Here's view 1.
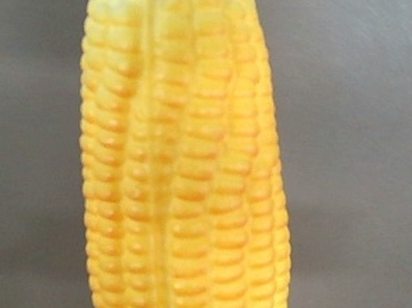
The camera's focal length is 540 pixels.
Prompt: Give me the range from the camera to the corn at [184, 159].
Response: The range from the camera to the corn at [184, 159] is 109 mm.

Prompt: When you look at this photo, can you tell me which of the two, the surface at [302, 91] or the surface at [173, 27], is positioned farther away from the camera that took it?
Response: Of the two, the surface at [302, 91] and the surface at [173, 27], the farther is the surface at [302, 91].

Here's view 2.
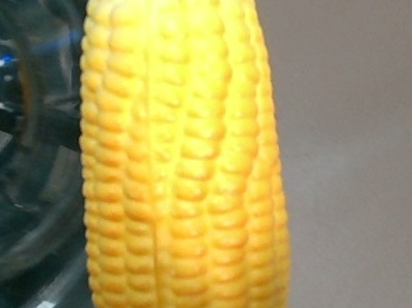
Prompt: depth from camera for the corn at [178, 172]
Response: From the look of it, the corn at [178, 172] is 107 mm from the camera.

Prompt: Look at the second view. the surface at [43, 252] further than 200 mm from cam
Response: Yep

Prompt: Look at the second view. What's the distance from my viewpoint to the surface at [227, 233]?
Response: The surface at [227, 233] is at a depth of 110 mm.

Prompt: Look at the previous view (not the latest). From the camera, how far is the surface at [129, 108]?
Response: The surface at [129, 108] has a depth from the camera of 109 mm.

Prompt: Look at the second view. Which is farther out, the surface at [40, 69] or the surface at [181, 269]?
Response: Seen from the camera, of the surface at [40, 69] and the surface at [181, 269] the further one is the surface at [40, 69].

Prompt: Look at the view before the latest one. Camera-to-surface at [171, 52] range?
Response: From the lens, the surface at [171, 52] is about 106 mm away.

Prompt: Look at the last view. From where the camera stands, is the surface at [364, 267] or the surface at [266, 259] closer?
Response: The nearer to the camera, of the surface at [364, 267] and the surface at [266, 259], is the surface at [266, 259].

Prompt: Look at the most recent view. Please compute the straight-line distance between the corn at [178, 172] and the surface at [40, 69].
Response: As the crow flies, the corn at [178, 172] to the surface at [40, 69] is 215 mm.

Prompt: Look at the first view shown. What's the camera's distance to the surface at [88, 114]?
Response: The z-distance from the camera to the surface at [88, 114] is 114 mm.

